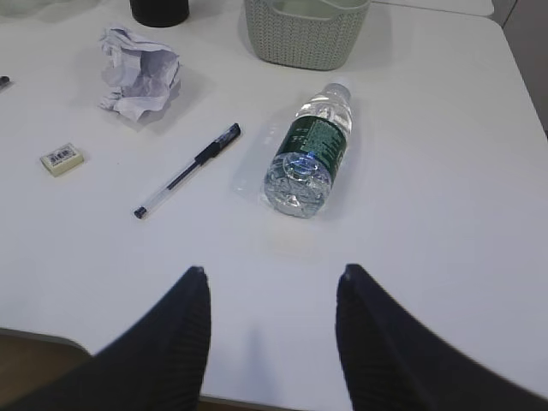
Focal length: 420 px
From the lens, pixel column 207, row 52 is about 552mm away.
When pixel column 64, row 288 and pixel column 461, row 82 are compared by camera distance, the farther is pixel column 461, row 82.
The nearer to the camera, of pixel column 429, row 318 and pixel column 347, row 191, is pixel column 429, row 318.
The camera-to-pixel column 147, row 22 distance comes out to 576mm.
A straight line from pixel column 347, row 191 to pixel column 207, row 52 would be 275mm long.
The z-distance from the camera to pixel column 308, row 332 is 329mm.
